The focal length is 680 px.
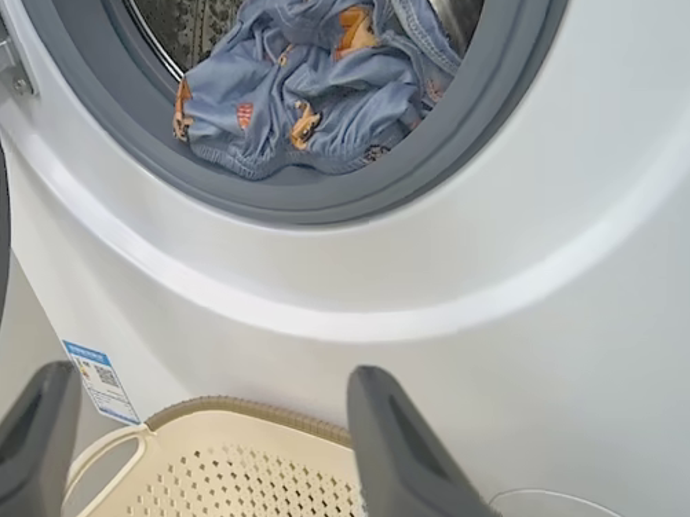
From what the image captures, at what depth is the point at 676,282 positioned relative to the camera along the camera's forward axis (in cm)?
31.4

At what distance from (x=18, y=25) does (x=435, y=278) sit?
0.311 meters

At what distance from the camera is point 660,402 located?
35.1cm

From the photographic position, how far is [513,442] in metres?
0.409

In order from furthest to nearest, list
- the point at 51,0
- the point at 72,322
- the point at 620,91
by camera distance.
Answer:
the point at 72,322 > the point at 51,0 > the point at 620,91

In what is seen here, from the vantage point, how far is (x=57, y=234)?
1.677ft

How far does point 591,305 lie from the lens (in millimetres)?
338

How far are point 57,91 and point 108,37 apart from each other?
0.053 metres

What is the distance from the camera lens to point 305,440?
1.574 ft

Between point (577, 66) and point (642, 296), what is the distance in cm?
10.3

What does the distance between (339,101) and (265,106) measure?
0.146 feet

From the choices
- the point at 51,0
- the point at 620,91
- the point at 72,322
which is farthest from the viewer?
the point at 72,322

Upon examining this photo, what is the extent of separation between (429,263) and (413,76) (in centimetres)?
10.9

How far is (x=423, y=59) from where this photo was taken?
0.405 metres

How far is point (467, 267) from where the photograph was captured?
37.5 cm

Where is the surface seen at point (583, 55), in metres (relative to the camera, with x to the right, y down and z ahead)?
(0.093, -0.081, 0.295)

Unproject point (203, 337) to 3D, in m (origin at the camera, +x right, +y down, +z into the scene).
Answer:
(-0.104, 0.059, 0.495)

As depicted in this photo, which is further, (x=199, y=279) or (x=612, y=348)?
(x=199, y=279)

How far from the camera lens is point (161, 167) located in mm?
435

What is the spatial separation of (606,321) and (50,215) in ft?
1.276

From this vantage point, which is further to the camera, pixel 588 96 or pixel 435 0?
pixel 435 0

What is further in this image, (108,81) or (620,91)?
(108,81)

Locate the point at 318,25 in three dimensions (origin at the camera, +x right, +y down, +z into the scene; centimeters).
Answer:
(-1.6, -14.2, 41.7)
